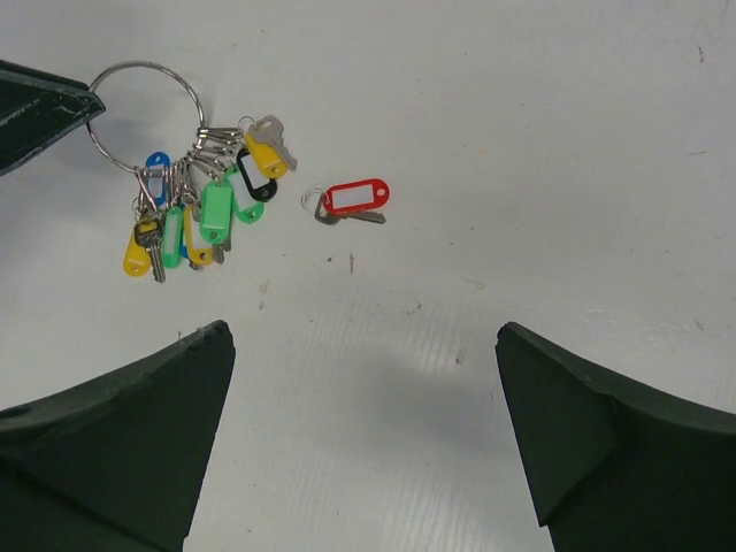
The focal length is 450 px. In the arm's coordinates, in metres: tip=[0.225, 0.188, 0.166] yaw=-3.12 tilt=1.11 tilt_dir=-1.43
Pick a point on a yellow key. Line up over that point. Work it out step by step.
Yellow key: at (198, 247)
Where the gripper would land: (422, 353)
Gap right in the image ≈ -0.165 m
Gap up in the image ≈ 0.080 m
Image right, in the arm's axes = (cos(yaw), sin(yaw)) = (cos(-3.12), sin(-3.12)) = (-1.000, -0.022)
Image up, in the arm's axes = (-sin(yaw), cos(yaw)) = (0.022, -1.000)
Move = gap right * image right + gap up * image up = -0.165 * (-1.000, -0.022) + 0.080 * (0.022, -1.000) = (0.167, -0.076) m
Target = tip + move = (0.225, 0.188) + (0.167, -0.076) = (0.392, 0.112) m
Length of the move = sqrt(0.167^2 + (-0.076)^2) = 0.183 m
Lined up already (within 0.02 m)? 0.183 >= 0.02, so no
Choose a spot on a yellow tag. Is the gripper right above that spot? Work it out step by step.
Yellow tag: at (269, 163)
Where the gripper would land: (422, 353)
Gap right in the image ≈ -0.109 m
Gap up in the image ≈ 0.141 m
Image right, in the arm's axes = (cos(yaw), sin(yaw)) = (cos(-3.12), sin(-3.12)) = (-1.000, -0.022)
Image up, in the arm's axes = (-sin(yaw), cos(yaw)) = (0.022, -1.000)
Move = gap right * image right + gap up * image up = -0.109 * (-1.000, -0.022) + 0.141 * (0.022, -1.000) = (0.112, -0.139) m
Target = tip + move = (0.225, 0.188) + (0.112, -0.139) = (0.337, 0.049) m
Length of the move = sqrt(0.112^2 + (-0.139)^2) = 0.179 m
Lined up (within 0.02 m)? 0.179 >= 0.02, so no
